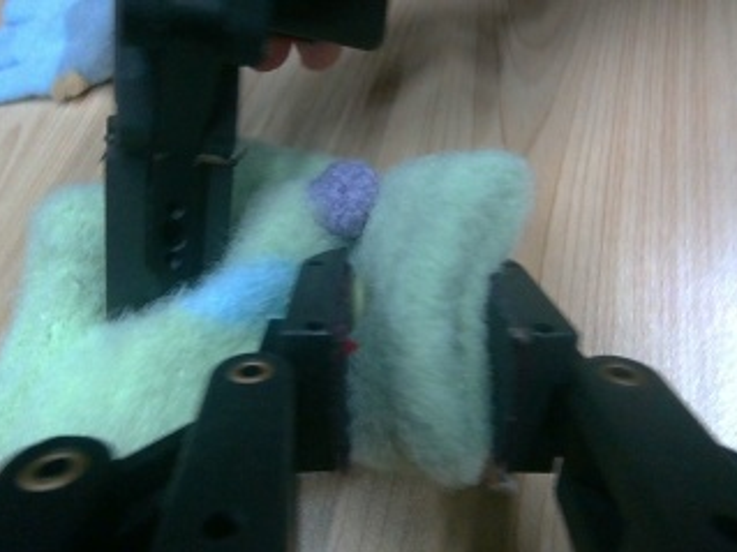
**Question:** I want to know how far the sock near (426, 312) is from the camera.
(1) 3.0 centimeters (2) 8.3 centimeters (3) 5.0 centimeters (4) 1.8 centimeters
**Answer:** (2) 8.3 centimeters

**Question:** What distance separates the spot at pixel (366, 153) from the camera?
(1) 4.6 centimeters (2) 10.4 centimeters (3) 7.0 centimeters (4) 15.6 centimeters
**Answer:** (4) 15.6 centimeters

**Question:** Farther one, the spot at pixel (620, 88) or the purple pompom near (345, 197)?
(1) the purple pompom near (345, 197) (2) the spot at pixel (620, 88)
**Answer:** (2) the spot at pixel (620, 88)

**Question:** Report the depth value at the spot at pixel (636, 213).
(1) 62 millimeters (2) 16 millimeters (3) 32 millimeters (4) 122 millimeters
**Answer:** (4) 122 millimeters

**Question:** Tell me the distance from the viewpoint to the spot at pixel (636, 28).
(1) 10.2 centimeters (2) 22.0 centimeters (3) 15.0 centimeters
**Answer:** (3) 15.0 centimeters

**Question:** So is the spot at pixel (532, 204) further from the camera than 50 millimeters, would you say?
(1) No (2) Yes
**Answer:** (2) Yes

